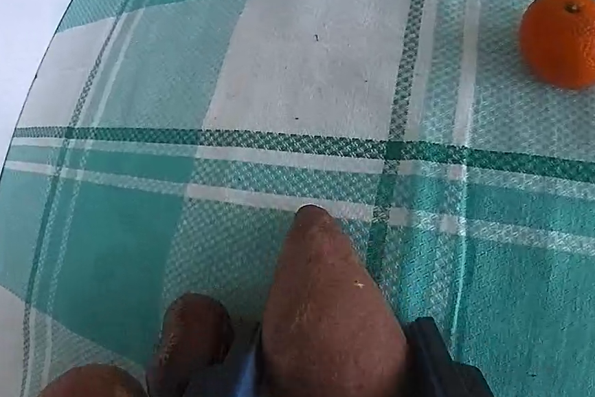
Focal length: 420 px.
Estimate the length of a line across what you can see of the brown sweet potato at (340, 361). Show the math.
True size ~ 3.7 cm
Edge pixels: (263, 368), (408, 356)
Size in the image = sqrt((408 - 263)**2 + (368 - 356)**2) = 145 px
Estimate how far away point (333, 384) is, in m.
0.094
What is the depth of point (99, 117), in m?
0.194
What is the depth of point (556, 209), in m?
0.118
